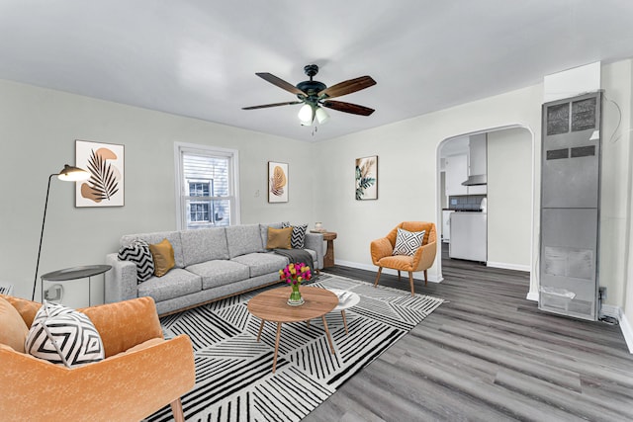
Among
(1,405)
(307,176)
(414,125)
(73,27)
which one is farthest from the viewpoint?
(307,176)

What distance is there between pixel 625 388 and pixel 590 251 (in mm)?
1401

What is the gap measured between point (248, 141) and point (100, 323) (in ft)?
12.3

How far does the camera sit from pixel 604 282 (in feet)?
9.24

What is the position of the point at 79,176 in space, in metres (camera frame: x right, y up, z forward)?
(-2.17, 0.32, 2.43)

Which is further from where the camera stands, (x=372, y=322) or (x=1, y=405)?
(x=372, y=322)

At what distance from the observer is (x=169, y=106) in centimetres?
357

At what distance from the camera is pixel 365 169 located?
5016mm

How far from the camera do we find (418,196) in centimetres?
432

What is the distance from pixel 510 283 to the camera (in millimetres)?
4047

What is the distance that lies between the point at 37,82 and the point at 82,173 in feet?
4.49

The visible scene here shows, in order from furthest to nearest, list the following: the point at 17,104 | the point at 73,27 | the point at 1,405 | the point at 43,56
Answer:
1. the point at 17,104
2. the point at 43,56
3. the point at 73,27
4. the point at 1,405

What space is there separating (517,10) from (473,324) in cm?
274

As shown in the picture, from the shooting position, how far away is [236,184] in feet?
15.2

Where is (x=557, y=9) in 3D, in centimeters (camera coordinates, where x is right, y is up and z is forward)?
(171, 143, 188)

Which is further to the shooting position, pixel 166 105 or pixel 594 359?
pixel 166 105

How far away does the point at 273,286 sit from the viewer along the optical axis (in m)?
4.09

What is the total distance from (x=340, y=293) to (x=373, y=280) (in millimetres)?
1652

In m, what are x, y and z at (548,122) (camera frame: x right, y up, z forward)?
(2.54, 0.98, 2.90)

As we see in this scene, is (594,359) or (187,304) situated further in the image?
(187,304)

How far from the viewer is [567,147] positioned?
280cm

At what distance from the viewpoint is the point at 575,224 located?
2770mm

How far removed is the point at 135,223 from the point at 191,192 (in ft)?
2.99
